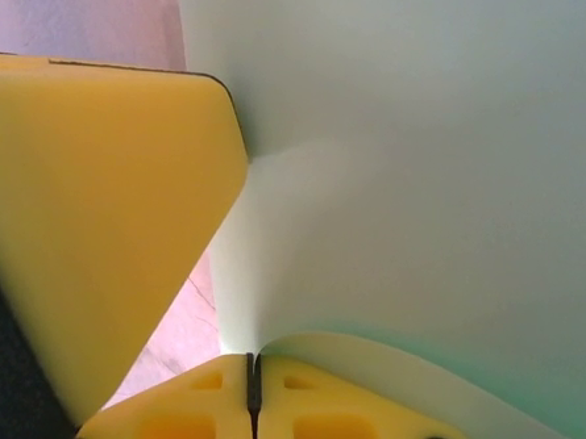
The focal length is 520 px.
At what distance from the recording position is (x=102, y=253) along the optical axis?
0.158ft

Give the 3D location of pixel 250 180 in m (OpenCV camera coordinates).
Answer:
(-0.007, -0.006, 0.084)

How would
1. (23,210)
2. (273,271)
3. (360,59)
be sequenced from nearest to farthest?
1. (23,210)
2. (360,59)
3. (273,271)

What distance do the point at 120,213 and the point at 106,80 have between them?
0.013 meters

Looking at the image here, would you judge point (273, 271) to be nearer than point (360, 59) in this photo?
No

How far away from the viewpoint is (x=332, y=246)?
0.259ft

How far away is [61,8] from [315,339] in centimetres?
8.1

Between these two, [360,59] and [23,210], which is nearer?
[23,210]

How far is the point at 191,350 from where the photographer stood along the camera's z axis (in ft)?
0.380

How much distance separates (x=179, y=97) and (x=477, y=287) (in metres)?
0.043

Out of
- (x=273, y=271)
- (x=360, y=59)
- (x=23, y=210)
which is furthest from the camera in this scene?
(x=273, y=271)

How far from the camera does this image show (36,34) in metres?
0.107

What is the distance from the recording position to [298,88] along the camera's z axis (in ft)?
0.235

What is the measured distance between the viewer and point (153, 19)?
0.083 meters

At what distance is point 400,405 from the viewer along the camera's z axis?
0.079 m

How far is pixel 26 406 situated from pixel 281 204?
0.047 m

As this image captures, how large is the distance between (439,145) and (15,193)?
0.152 ft

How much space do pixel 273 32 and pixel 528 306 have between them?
0.048 meters

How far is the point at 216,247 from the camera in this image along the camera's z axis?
0.097 metres

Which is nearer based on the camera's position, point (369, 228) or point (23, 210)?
point (23, 210)

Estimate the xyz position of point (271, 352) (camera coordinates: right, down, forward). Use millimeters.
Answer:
(-4, 24, 97)

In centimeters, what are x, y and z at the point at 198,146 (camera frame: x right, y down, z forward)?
(-1.2, -0.9, 6.2)

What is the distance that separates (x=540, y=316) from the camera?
64 millimetres
